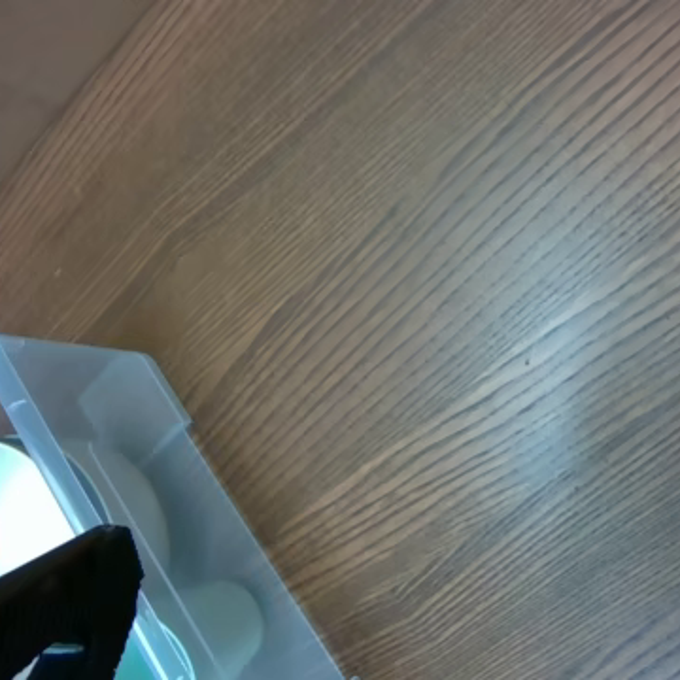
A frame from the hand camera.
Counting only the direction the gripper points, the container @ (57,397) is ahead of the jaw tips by 9in.
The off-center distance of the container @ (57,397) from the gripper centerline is 8in to the left.
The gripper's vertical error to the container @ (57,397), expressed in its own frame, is 4in down.
